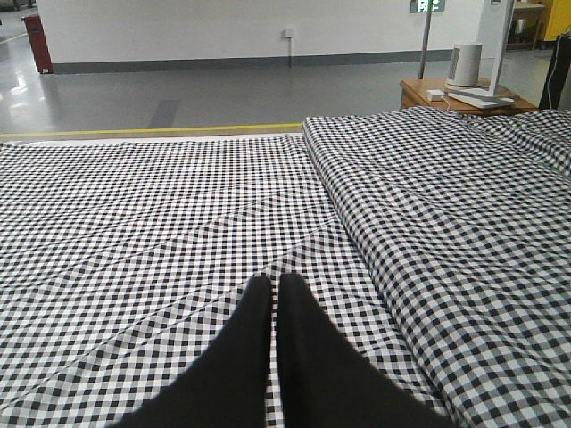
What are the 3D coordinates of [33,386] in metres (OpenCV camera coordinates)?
(-0.339, 0.267, 0.620)

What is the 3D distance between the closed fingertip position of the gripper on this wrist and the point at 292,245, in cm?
79.1

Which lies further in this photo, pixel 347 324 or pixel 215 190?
pixel 215 190

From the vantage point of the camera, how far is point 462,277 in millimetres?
667

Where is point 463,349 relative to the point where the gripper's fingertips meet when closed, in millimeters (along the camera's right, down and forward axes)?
(236, 165, 442)

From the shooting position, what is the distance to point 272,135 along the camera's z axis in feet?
4.85

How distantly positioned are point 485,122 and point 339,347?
1.49 meters

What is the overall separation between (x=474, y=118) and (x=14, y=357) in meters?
1.40

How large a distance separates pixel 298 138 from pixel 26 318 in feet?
3.09

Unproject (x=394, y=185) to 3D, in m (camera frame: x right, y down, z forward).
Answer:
(0.255, -0.021, 0.951)

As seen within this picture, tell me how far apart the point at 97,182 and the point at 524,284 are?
1021mm

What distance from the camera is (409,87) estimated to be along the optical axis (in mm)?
1975

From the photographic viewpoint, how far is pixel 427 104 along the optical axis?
69.22 inches

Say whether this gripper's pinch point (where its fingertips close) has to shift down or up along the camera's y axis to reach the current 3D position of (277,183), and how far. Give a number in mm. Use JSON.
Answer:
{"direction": "up", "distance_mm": 62}

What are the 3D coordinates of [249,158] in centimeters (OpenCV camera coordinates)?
(-8.0, -11.1, 131.2)

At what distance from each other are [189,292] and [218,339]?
0.73 m

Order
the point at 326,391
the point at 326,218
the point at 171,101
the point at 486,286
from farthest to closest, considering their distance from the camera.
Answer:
the point at 171,101
the point at 326,218
the point at 486,286
the point at 326,391

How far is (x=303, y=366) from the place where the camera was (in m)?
0.07

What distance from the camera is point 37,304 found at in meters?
0.77

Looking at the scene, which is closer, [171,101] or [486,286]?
[486,286]

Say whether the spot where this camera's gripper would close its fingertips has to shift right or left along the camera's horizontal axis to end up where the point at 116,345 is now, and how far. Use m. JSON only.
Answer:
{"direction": "left", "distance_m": 0.243}

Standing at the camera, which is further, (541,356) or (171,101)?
(171,101)

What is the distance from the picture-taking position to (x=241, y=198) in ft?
3.58

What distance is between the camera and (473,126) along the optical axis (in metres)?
1.25

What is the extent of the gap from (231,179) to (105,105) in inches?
109.99

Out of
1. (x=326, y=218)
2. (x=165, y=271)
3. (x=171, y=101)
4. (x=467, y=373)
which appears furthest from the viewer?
(x=171, y=101)

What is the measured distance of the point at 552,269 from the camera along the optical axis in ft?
2.19
